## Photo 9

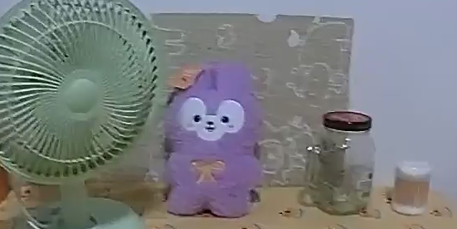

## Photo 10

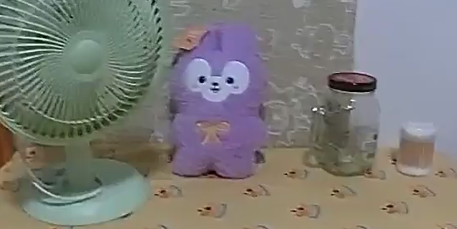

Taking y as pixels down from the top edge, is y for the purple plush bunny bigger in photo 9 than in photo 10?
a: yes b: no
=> a
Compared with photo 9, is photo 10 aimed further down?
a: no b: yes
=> b
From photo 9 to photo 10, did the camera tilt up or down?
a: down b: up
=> a
